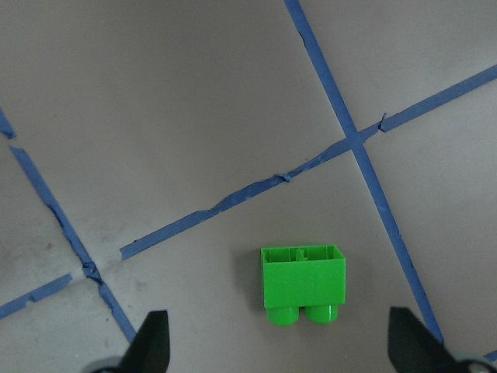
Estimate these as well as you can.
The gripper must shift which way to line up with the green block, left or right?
right
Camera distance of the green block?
approximately 27.1 centimeters
